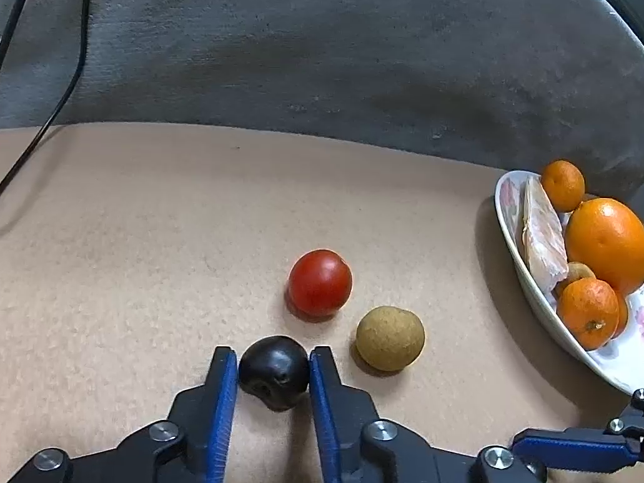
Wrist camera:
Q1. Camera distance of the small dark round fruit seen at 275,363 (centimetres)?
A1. Its depth is about 11.5 cm.

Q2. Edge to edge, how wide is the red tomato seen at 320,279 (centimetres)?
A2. 2.5 cm, roughly.

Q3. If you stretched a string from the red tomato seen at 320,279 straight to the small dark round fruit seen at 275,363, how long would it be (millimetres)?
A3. Around 37 mm, point to point.

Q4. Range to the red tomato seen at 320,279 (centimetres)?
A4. The depth is 13.7 cm.

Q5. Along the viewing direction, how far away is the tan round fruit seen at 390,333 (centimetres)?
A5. Estimated at 12.9 cm.

